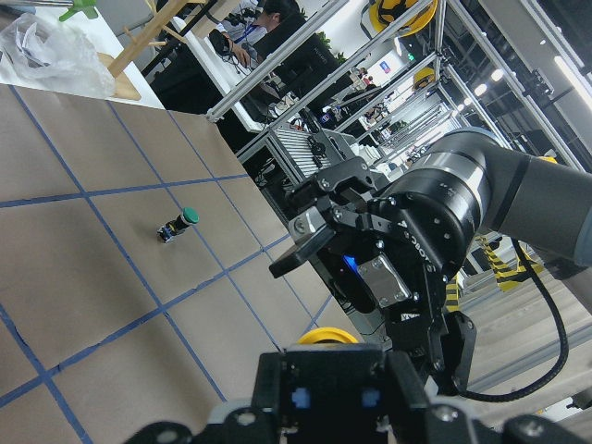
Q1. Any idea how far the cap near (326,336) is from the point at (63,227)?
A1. approx. 23.1 inches

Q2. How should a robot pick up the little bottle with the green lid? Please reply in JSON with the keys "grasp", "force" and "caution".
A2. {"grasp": "close the fingers across the sides of the bottle's body", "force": "gentle but firm", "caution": "it is lying on its side and could roll if nudged"}

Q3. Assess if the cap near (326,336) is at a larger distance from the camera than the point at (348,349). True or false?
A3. true

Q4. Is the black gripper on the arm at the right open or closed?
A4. It looks open.

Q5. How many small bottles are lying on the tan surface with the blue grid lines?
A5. There is one small bottle lying on it.

